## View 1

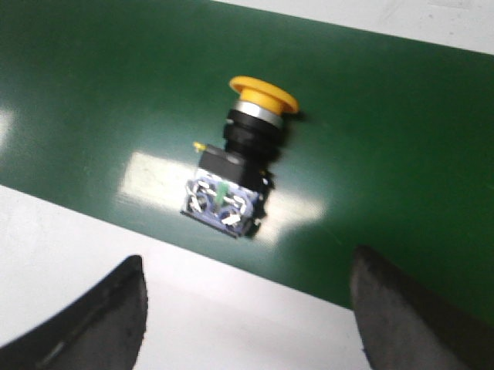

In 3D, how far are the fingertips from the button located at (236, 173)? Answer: 8.8 cm
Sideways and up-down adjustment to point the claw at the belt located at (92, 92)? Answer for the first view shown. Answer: 10.2 cm left and 3.5 cm up
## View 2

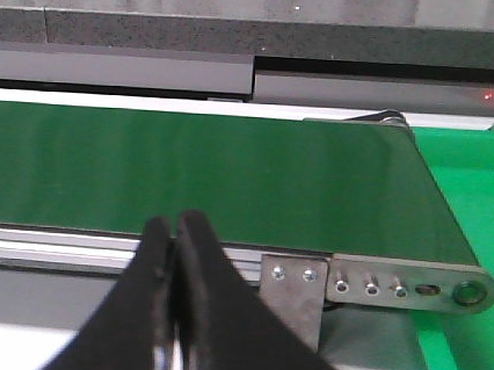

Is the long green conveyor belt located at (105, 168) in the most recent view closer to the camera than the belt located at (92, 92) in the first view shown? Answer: no
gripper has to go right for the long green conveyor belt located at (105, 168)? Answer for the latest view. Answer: no
